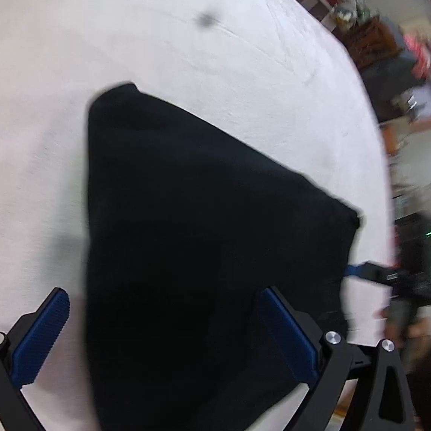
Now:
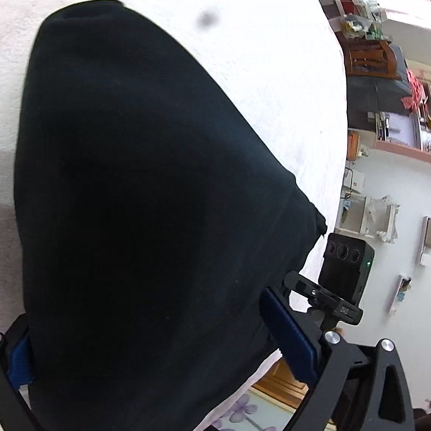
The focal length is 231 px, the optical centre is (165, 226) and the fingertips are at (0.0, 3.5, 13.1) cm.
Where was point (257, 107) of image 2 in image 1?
[272, 128]
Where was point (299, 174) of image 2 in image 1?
[333, 180]
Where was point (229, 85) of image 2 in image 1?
[238, 119]
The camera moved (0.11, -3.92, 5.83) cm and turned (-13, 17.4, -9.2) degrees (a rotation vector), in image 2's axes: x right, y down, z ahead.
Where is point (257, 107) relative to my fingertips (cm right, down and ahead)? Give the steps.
Match in image 1: (272, 128)
Lens distortion: too large to triangulate
Estimated depth ≈ 14.3 cm
Right of the camera ≈ 6.8 cm
Down from the camera ≈ -8.7 cm
Offset = (right, down, depth) − fingertips = (6.8, -8.7, 14.3) − (0.0, 3.5, 13.1) = (6.8, -12.2, 1.2) cm
Between the fingers? no
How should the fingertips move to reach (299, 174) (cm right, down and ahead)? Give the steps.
Match in image 1: (333, 180)
Lens distortion: too large to triangulate
Estimated depth ≈ 24.3 cm
Right of the camera ≈ 16.4 cm
Down from the camera ≈ -6.4 cm
Offset = (right, down, depth) − fingertips = (16.4, -6.4, 24.3) − (0.0, 3.5, 13.1) = (16.4, -9.9, 11.2) cm
Between the fingers? no
